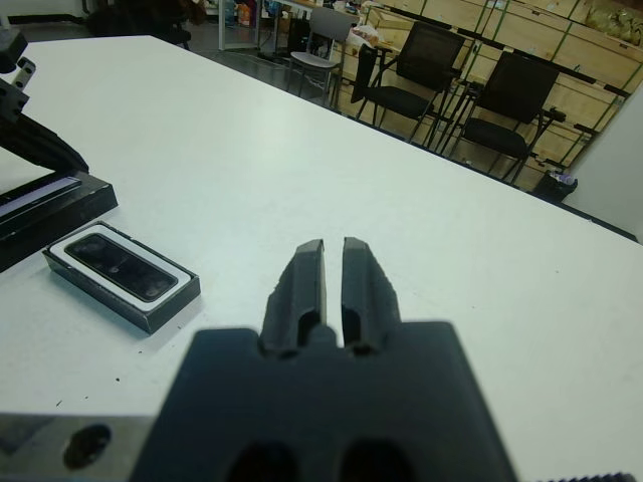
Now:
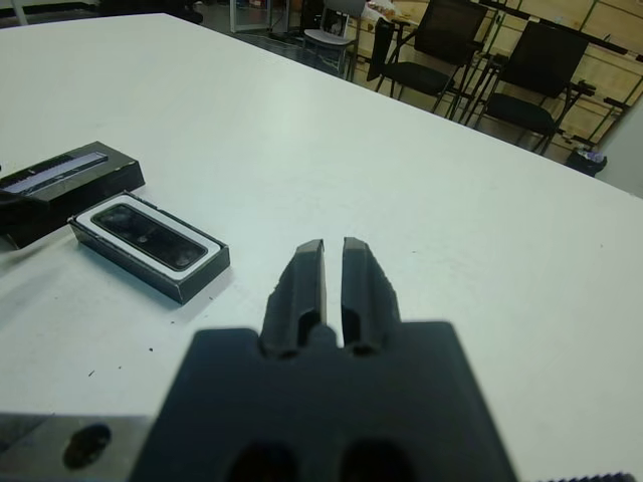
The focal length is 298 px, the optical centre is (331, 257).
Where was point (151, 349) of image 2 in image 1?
[118, 379]
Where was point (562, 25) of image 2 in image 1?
[534, 56]
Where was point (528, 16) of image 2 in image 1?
[503, 46]
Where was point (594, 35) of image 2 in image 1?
[564, 65]
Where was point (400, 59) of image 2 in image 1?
[382, 83]
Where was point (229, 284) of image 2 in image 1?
[198, 313]
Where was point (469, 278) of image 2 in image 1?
[432, 305]
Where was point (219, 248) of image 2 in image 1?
[189, 278]
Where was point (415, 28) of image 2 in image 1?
[397, 55]
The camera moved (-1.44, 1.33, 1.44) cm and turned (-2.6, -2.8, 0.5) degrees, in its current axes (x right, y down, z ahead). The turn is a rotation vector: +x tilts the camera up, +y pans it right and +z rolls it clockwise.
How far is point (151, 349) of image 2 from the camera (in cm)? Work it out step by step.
Same point in image 1: (118, 379)
Lens distortion: small
Corrected for the turn = (118, 379) rotated by (2.6, 2.8, -0.5) degrees = (144, 362)
Parallax in y = 362 - 349 = 13 px
Pixels from centre = 362 - 257 = 105 px
Depth = (focal length · move down - pixels from centre · move ahead) / parallax = (298 · 1.33 - 105 · 1.44) / 13 = (396.34 - 151.2) / 13 = 245.14 / 13 = 18.9 cm
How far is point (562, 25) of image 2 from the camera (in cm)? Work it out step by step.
Same point in image 1: (534, 56)
Lens distortion: too large to triangulate
Depth by eye ≈ 181.0 cm
